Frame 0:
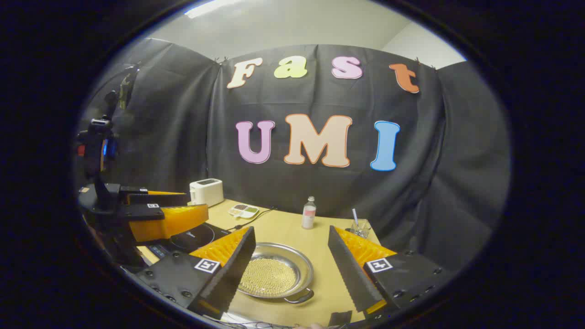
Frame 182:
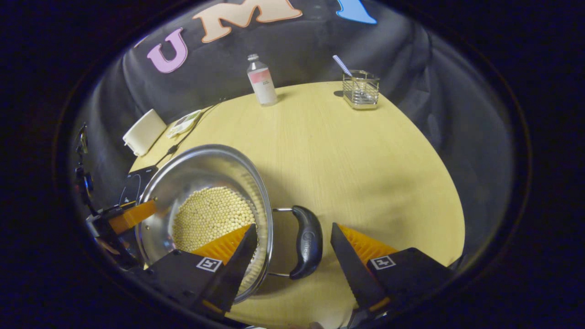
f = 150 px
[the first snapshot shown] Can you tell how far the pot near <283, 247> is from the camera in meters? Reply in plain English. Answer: It's 0.445 metres away.
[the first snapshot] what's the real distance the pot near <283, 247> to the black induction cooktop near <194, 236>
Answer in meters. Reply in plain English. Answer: About 0.368 metres, straight-line.
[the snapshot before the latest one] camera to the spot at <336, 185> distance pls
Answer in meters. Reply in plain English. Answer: Its depth is about 0.782 metres.
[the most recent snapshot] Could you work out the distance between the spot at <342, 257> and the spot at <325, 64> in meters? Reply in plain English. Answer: That's roughly 0.599 metres.
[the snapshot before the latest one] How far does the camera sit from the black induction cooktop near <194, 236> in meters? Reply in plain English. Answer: Close to 0.429 metres.
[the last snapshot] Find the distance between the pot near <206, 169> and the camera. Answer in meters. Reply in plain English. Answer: I'd estimate 0.220 metres.
